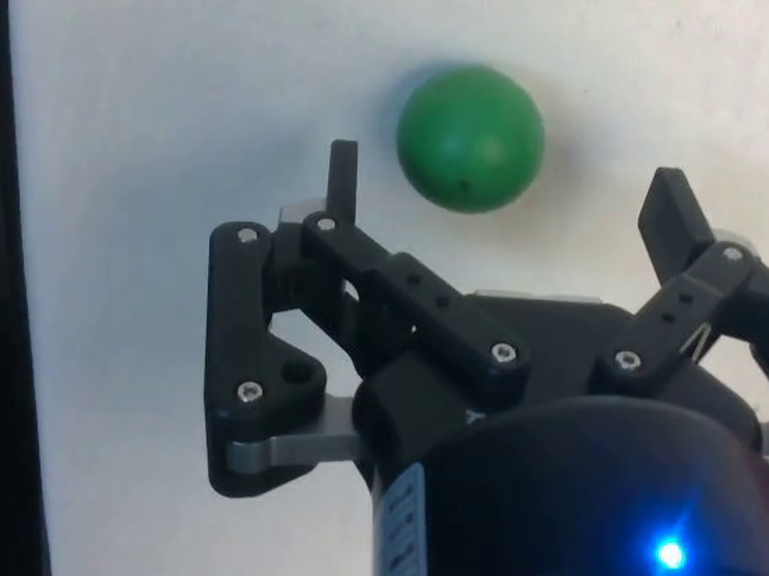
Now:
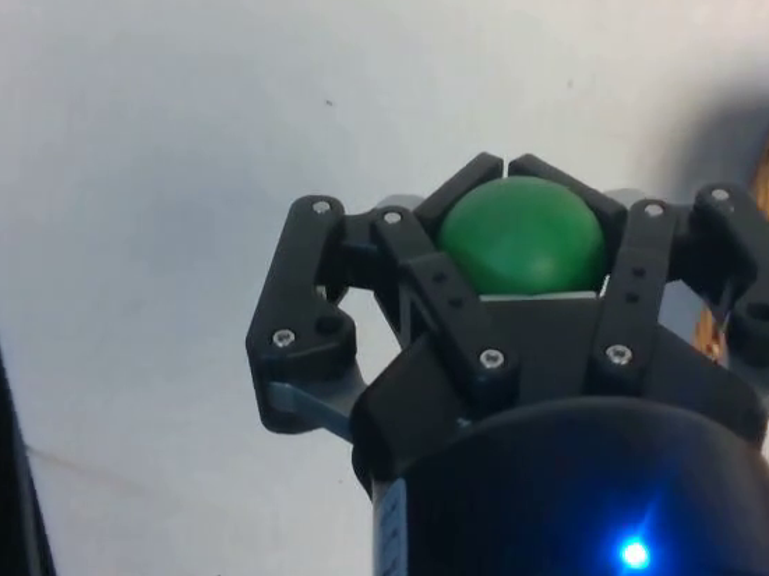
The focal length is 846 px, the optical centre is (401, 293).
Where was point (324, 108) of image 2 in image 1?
hidden
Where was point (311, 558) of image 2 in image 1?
out of view
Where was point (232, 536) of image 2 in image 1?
out of view
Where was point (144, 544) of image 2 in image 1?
out of view
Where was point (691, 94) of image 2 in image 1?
out of view
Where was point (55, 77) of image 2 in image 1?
[178, 337]
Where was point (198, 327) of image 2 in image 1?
[275, 563]
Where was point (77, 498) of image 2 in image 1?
out of view
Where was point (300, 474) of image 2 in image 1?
out of view
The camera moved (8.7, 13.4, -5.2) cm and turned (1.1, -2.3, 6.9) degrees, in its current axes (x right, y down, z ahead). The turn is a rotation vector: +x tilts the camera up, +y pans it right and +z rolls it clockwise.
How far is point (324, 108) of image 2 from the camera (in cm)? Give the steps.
Same point in image 1: hidden, so can't triangulate
Estimated depth ~ 40.5 cm
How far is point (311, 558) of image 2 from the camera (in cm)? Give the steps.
Same point in image 1: out of view, so can't triangulate
Estimated depth ~ 63.3 cm
